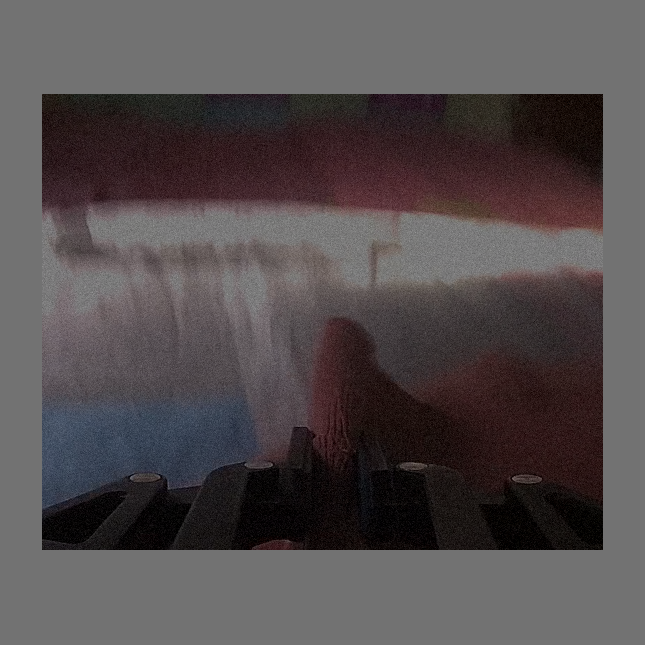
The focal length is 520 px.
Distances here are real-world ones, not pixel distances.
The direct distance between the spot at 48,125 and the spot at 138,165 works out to 514mm.
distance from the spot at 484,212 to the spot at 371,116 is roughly 1410mm
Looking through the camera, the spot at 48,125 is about 1446mm away.
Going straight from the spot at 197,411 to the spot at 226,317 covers 68mm.
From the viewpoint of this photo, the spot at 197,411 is 212mm away.
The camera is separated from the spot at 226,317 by 268mm.
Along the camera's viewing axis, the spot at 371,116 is 2326mm out.
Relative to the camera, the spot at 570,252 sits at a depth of 392mm.
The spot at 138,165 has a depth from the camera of 1247mm.
